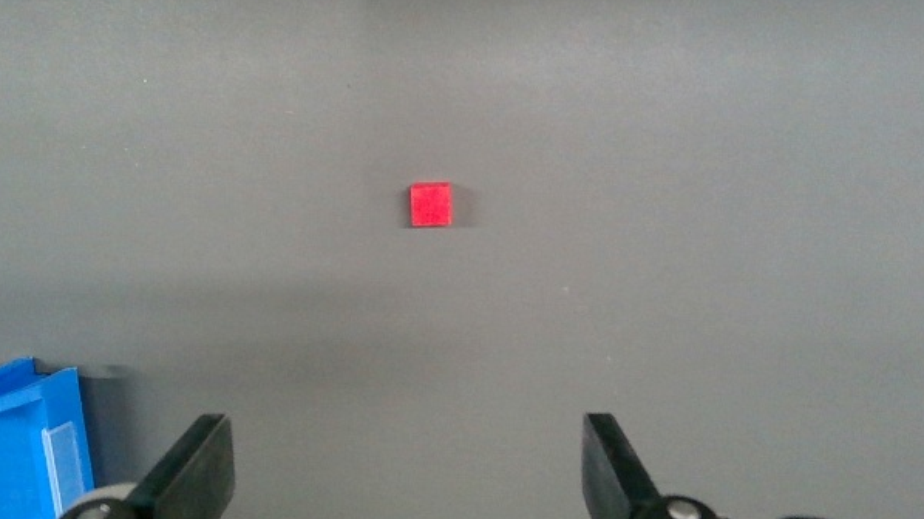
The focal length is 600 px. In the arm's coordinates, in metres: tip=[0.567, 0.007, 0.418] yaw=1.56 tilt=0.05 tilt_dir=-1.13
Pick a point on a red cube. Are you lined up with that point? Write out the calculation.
Red cube: pixel (428, 195)
Where the gripper would land: (438, 225)
Offset right in the picture: about -0.008 m
Offset up in the picture: about 0.032 m
Picture right, in the arm's axes = (cos(yaw), sin(yaw)) = (cos(1.56), sin(1.56)) = (0.011, 1.000)
Picture up, in the arm's axes = (-sin(yaw), cos(yaw)) = (-1.000, 0.011)
Move = offset right * picture right + offset up * picture up = -0.008 * (0.011, 1.000) + 0.032 * (-1.000, 0.011) = (-0.032, -0.008) m
New position = tip + move = (0.567, 0.007) + (-0.032, -0.008) = (0.535, -0.001) m
Distance to move = sqrt((-0.032)^2 + (-0.008)^2) = 0.033 m
Lined up (within 0.02 m)? 0.033 >= 0.02, so no
